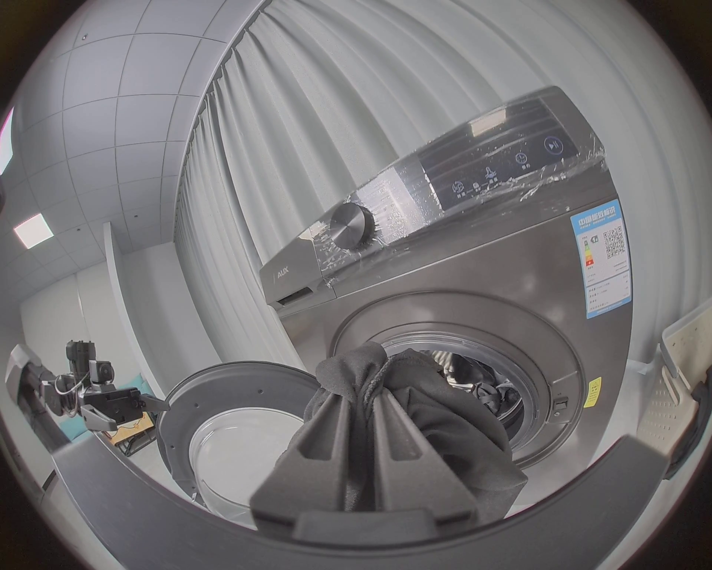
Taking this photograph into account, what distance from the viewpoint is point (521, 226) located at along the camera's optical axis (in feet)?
0.471

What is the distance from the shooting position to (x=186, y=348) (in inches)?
105.83

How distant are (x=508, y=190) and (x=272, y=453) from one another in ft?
1.758

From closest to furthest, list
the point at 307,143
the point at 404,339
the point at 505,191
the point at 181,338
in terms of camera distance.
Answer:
the point at 505,191 → the point at 404,339 → the point at 307,143 → the point at 181,338

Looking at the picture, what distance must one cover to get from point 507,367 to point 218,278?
87.46 inches

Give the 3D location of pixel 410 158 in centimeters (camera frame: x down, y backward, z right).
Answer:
(-13.9, -18.6, 6.0)

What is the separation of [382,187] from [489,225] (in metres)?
0.125

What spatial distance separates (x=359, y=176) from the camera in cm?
71.2

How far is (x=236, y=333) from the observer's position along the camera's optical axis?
1.856 metres

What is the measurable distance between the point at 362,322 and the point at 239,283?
4.856 feet

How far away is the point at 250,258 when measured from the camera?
1144 mm

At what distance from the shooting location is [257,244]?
1.068 metres

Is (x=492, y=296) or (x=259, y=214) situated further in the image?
(x=259, y=214)

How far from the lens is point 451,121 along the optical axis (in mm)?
466

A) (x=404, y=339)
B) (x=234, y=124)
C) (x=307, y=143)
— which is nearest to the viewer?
(x=404, y=339)

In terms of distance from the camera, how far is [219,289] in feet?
5.920

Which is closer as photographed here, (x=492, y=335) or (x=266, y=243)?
(x=492, y=335)

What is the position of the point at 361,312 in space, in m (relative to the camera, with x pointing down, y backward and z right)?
(0.043, -0.293, 0.008)

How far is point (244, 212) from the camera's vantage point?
1062mm

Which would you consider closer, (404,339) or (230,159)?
(404,339)

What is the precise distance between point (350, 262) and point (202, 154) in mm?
2187

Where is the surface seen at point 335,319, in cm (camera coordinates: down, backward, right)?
(5.9, -31.9, -3.5)

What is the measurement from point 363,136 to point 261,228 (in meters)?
0.764
